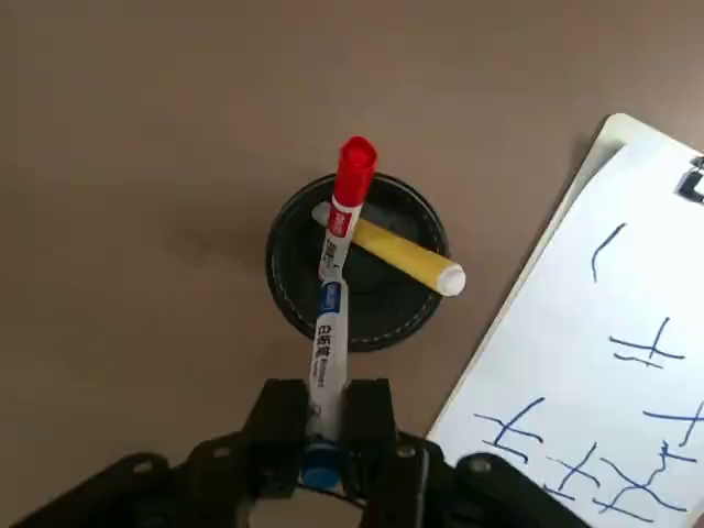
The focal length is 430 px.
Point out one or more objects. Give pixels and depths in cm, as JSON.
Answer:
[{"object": "yellow pen", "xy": [400, 252], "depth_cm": 20.2}, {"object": "blue pen", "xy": [328, 330], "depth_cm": 17.3}, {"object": "red-topped pen", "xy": [355, 174], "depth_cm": 17.1}, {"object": "black pen cup", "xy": [288, 288], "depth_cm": 21.2}]

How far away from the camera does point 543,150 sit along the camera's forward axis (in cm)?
28.3

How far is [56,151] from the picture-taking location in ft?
0.968

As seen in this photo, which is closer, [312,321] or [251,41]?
[312,321]

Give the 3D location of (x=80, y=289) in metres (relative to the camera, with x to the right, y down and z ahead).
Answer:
(-0.205, 0.016, 0.315)

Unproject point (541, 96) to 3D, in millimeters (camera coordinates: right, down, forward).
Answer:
(122, -113, 276)

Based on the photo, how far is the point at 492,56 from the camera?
27.3 centimetres

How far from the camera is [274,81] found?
0.281 m

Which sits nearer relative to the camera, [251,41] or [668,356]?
[251,41]

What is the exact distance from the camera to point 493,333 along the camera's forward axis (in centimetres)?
30.7

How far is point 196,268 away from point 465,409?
22.5 centimetres

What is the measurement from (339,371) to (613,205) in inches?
9.41

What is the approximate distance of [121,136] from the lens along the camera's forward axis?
0.957 ft

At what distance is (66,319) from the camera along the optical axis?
32.0cm

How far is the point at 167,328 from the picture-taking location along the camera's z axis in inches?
12.54

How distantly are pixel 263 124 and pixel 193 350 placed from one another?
174mm

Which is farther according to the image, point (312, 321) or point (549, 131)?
point (549, 131)

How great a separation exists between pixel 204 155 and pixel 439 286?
0.197 m
